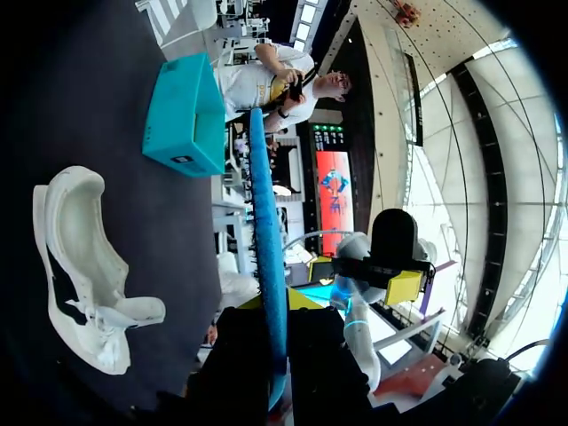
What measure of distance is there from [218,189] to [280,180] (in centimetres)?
506.0

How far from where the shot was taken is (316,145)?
713.9cm

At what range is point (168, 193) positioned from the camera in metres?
0.482

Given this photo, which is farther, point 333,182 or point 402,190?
point 333,182

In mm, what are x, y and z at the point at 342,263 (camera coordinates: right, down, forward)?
(81, 62, 240)

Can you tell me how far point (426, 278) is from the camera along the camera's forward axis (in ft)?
0.507

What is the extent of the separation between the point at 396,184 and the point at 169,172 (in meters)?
6.332

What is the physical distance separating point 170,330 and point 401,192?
6.456m

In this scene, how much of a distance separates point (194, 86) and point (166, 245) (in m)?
0.426

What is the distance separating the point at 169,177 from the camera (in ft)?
1.621

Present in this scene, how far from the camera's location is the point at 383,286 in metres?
0.214

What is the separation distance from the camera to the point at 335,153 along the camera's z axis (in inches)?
279.76

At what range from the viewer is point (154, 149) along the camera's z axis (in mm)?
335

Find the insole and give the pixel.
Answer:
[264, 249]

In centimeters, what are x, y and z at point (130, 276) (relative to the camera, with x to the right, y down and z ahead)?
(-30.7, 12.0, 27.5)

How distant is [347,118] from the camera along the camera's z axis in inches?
264.54

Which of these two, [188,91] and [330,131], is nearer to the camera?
[188,91]

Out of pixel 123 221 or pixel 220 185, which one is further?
pixel 220 185
